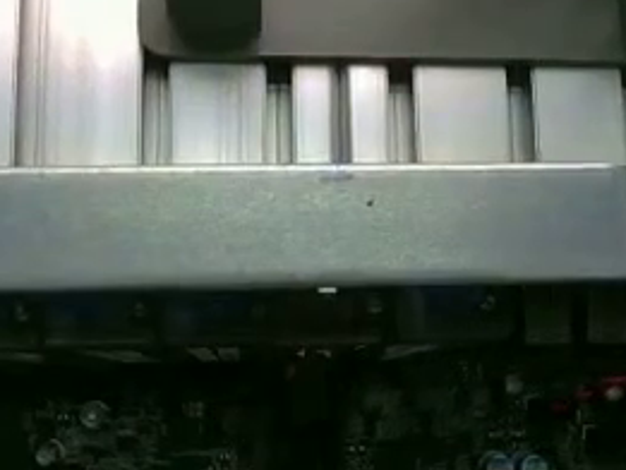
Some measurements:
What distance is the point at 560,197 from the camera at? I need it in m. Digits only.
0.131

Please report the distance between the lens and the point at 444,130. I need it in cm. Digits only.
30.8

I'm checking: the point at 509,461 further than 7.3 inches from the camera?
Yes

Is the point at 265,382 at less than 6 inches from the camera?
No

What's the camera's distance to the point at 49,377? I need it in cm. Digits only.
27.0

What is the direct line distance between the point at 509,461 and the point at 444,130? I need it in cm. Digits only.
10.7

